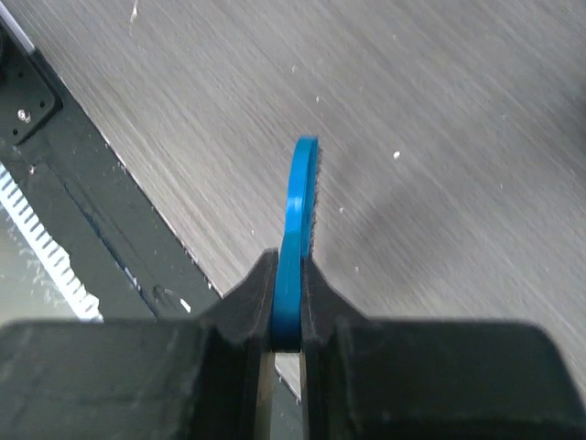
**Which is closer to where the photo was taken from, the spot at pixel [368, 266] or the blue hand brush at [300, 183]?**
the blue hand brush at [300, 183]

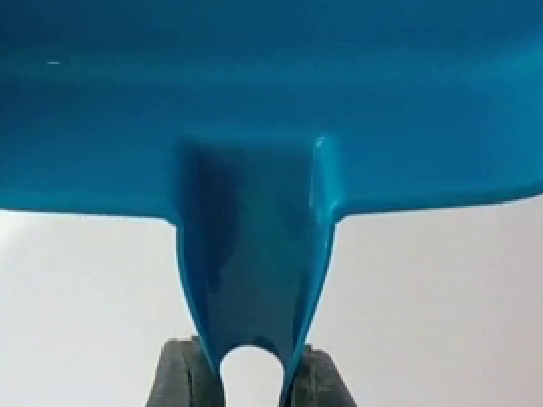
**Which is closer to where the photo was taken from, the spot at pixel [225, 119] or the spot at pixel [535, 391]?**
the spot at pixel [225, 119]

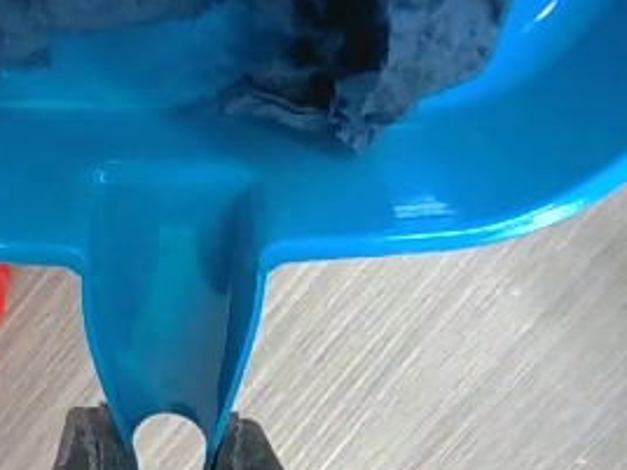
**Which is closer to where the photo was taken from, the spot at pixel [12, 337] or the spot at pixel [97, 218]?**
the spot at pixel [97, 218]

